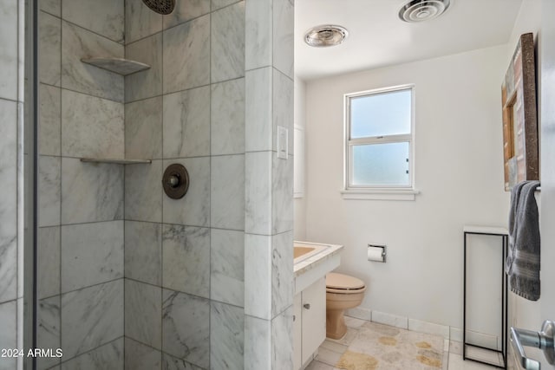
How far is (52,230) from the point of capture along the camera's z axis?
4.29 feet

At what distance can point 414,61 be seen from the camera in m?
2.66

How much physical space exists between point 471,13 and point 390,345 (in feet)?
8.08

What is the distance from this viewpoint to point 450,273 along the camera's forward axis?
2.53 metres

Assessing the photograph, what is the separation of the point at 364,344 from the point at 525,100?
2.04 metres

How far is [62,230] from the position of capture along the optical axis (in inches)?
52.8

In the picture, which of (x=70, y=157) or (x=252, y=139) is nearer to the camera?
(x=252, y=139)

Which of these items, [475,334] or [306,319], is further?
[475,334]

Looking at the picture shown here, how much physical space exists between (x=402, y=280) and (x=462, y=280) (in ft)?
1.54

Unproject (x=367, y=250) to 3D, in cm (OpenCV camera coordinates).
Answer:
(86, 63, 286)

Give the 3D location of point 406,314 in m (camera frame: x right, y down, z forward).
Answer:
(1.16, 1.17, 2.70)

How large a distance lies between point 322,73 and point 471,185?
167 cm

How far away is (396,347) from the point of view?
2383mm

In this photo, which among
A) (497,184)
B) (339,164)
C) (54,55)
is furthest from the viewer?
(339,164)

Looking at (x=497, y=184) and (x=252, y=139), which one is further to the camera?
(x=497, y=184)

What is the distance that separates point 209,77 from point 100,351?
1400 mm

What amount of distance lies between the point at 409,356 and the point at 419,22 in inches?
94.5

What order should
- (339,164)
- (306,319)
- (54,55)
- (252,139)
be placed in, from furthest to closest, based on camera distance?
1. (339,164)
2. (306,319)
3. (54,55)
4. (252,139)

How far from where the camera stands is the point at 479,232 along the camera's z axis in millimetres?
2270

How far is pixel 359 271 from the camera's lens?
2.90 m

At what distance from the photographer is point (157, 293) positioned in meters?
1.42

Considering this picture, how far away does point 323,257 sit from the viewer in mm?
1921

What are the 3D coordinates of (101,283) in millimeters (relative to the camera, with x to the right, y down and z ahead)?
(-860, 482, 1455)
